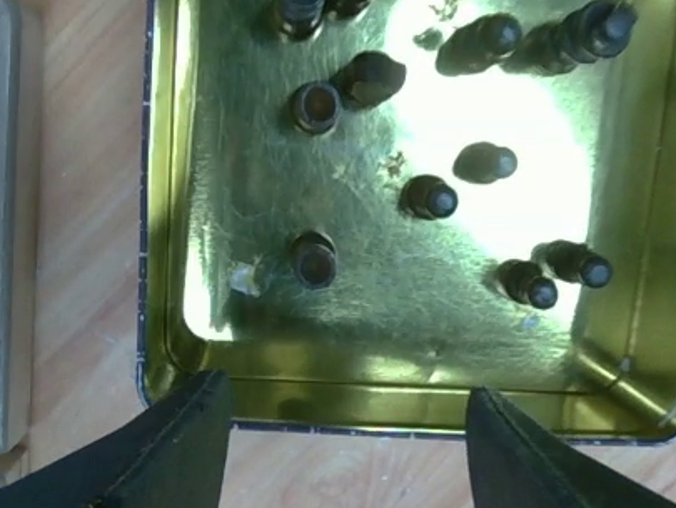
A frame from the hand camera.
**How far into the scene is the spot at (519, 152), counting from the camera?
Options: 466 mm | 255 mm**
255 mm

**Depth reading at the spot at (474, 279)?
Options: 41 mm | 141 mm | 77 mm | 260 mm**
260 mm

**quick q: the spot at (12, 281) under 100 mm from the cam?
Options: No | Yes**
No

**What's the distance to the spot at (297, 189) from the camera position?
Options: 151 mm | 250 mm | 92 mm | 414 mm**
250 mm

**Checking: how far is the spot at (656, 455) from my camera right now?
Options: 530 mm | 146 mm | 278 mm | 1008 mm**
278 mm

**Judging from the image, how far is the spot at (12, 281) from the spot at (474, 279)?
Options: 87 mm | 156 mm**
156 mm

**Depth to the spot at (471, 264), please.
Options: 259 mm | 434 mm**
259 mm

**Give the 3D distance separating the spot at (601, 313) and the spot at (471, 264).
Options: 77 mm | 53 mm**
53 mm

